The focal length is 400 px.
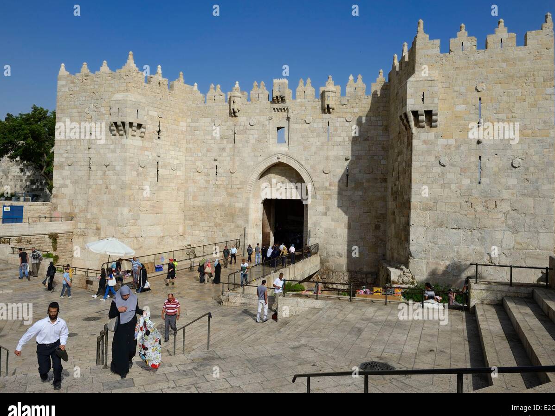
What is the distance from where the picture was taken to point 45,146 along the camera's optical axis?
34.1 metres

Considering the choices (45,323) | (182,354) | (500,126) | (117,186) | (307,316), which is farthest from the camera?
(117,186)

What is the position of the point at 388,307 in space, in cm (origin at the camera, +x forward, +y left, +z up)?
(1157, -323, -290)

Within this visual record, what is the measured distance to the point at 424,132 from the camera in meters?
15.4

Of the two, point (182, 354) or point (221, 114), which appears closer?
point (182, 354)

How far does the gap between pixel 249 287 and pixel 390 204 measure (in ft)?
27.7

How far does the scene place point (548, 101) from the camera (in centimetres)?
1415

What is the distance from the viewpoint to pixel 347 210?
21546 mm

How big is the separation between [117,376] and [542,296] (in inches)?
385

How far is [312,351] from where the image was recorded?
27.3 ft

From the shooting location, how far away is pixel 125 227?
21075mm

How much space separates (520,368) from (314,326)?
645 cm

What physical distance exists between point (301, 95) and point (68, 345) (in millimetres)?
17091

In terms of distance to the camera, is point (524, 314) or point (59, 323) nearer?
point (59, 323)

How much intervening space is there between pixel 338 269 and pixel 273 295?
8495 mm

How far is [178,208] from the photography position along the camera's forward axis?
24217 mm

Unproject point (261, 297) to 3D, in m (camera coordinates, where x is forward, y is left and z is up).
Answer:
(11.80, 0.48, -2.63)

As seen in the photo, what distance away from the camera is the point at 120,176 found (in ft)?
70.1

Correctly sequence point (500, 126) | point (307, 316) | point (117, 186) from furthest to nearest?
1. point (117, 186)
2. point (500, 126)
3. point (307, 316)

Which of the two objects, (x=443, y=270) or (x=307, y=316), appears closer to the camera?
(x=307, y=316)

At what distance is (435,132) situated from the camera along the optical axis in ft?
50.1

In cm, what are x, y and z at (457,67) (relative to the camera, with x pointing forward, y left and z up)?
(1508, -679, 531)

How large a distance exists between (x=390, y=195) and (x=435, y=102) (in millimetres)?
5543
